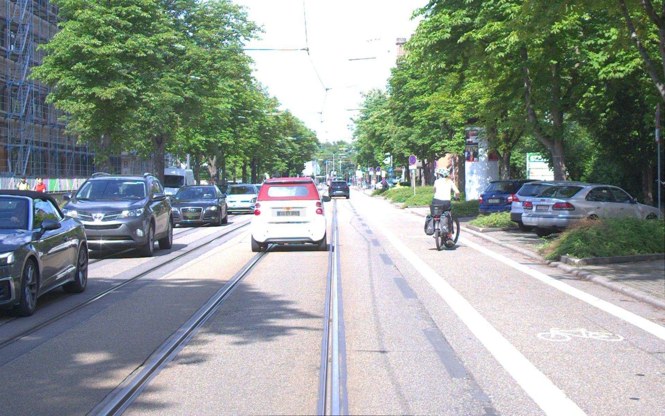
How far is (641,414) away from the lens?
789 cm

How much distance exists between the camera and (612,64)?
35.2m

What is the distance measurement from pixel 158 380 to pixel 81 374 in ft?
2.08

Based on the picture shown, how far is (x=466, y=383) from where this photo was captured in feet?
29.2

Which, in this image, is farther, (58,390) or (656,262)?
(656,262)

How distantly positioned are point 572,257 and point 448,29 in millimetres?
18900

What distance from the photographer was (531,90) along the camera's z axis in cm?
4280

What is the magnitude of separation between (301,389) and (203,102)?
2153 inches

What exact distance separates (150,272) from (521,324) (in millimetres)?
8373

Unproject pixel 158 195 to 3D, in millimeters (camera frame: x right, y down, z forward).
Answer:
(-3531, -178, 24372)

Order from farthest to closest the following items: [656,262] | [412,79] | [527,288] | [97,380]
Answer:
[412,79] > [656,262] > [527,288] > [97,380]

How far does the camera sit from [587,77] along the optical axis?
128ft

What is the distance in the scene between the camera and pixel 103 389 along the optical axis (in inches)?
341

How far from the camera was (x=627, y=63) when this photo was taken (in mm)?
34627

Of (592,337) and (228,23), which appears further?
(228,23)

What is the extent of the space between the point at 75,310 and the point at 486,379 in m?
6.32

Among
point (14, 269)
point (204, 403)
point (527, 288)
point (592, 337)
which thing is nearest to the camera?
point (204, 403)

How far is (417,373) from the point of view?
9.31m

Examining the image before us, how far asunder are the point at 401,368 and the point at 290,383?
1307 mm

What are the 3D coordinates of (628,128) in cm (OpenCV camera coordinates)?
(1094, -275, 4358)

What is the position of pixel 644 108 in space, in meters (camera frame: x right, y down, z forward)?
(11.42, -3.45, 43.20)

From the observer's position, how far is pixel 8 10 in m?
79.3

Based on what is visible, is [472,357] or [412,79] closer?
[472,357]
